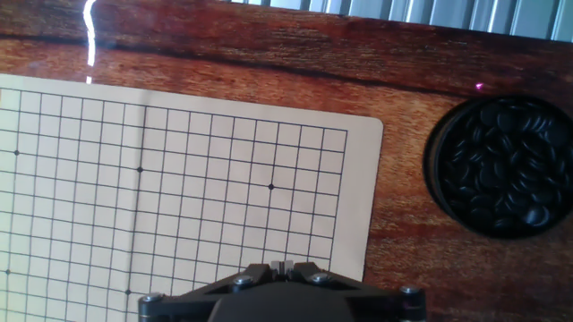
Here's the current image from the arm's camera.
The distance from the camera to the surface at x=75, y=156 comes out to 439 millimeters.
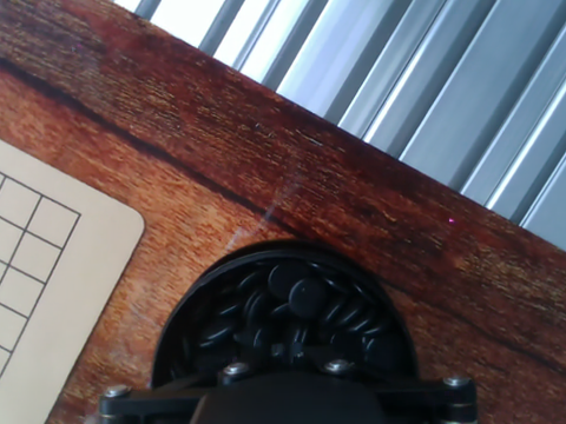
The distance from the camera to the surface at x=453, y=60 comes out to 296 millimeters.
